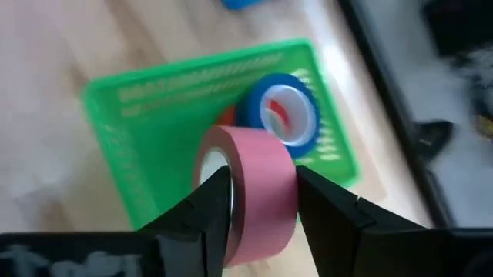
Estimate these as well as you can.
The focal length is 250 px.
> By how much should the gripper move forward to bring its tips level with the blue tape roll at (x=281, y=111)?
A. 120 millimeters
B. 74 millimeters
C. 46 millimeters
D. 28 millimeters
B. 74 millimeters
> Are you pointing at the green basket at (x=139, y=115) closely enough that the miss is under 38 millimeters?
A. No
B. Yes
A. No
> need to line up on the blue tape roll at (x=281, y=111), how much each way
Right by 15 millimeters, up by 10 millimeters.
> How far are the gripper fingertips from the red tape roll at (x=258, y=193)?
19 millimeters.
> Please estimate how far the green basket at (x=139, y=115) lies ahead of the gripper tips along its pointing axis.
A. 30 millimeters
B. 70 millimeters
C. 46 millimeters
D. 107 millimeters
B. 70 millimeters
